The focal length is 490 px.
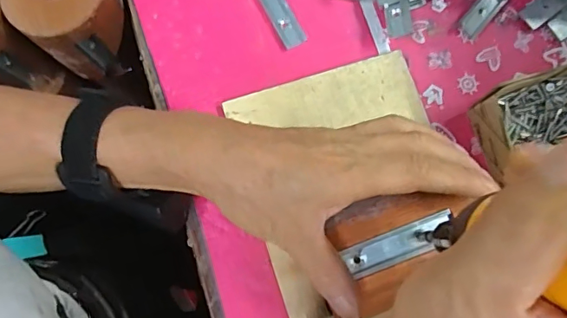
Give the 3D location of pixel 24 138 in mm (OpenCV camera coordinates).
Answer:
(-146, -12, 274)

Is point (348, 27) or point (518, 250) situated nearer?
point (518, 250)

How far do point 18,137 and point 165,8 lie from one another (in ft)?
0.546

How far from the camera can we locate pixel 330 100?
370mm

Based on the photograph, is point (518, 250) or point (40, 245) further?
point (40, 245)

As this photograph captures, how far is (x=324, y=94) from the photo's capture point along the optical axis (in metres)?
0.372

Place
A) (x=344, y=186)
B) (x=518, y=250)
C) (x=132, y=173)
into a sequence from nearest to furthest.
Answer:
(x=518, y=250)
(x=344, y=186)
(x=132, y=173)

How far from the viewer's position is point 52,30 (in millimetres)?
350

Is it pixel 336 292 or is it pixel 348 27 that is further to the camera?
pixel 348 27

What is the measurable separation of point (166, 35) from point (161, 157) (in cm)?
15.8

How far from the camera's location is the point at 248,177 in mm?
256

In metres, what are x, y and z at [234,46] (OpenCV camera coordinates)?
(-0.039, -0.089, 0.383)

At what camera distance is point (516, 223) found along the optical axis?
0.409 feet

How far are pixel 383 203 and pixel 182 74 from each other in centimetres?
18.9

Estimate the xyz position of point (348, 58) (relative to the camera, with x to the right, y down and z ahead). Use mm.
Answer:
(51, -78, 377)

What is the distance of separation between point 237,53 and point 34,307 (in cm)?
22.3

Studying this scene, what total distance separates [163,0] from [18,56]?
125 millimetres

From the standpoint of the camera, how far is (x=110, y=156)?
27.3 cm

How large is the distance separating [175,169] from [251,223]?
0.051 m

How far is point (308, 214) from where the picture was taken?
25.8cm

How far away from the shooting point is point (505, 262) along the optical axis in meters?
0.126

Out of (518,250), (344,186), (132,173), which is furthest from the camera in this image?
(132,173)

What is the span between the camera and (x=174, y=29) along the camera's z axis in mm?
389
